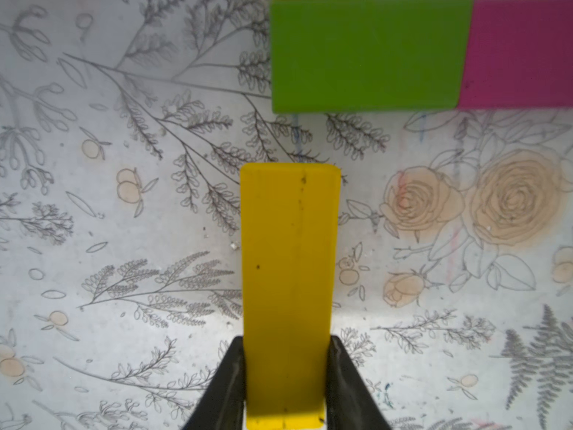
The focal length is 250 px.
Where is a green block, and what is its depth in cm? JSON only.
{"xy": [364, 54], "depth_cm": 7.6}
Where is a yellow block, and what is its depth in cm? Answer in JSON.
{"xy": [288, 285], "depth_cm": 7.7}
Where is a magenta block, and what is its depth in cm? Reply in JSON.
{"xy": [557, 52], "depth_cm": 7.7}
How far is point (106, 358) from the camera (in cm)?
12.6
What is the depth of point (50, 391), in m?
0.13
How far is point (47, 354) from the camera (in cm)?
12.4
